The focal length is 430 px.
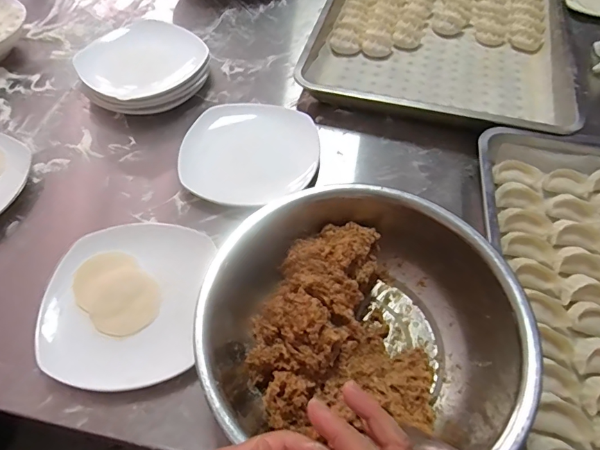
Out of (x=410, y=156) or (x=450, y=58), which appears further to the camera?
(x=450, y=58)

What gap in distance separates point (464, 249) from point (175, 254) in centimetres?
30.9

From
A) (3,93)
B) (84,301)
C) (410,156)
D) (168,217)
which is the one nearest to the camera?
(84,301)

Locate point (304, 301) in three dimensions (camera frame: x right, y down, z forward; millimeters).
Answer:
(4, 67, 381)

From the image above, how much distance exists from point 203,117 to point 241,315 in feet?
1.01

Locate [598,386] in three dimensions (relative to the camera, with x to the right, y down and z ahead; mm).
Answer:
(270, 146, 400)

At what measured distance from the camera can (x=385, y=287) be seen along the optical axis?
47.6cm

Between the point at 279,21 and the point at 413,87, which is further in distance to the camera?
the point at 279,21

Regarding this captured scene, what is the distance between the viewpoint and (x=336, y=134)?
1.990 ft

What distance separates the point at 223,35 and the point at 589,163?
589 mm

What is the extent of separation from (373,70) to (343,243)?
38.2 cm

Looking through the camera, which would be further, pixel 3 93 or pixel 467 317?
pixel 3 93

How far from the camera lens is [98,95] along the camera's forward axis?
59.8cm

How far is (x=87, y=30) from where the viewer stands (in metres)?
0.74

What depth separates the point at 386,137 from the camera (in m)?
0.61

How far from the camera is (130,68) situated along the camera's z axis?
0.61m

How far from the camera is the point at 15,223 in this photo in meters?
0.52

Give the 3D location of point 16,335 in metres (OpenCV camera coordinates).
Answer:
(-0.288, 0.112, 0.439)

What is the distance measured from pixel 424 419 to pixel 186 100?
1.665ft

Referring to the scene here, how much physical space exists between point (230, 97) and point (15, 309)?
1.298 feet

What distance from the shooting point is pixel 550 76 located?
2.169ft

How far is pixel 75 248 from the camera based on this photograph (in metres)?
0.48

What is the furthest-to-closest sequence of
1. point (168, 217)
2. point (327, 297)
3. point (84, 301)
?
point (168, 217) → point (84, 301) → point (327, 297)
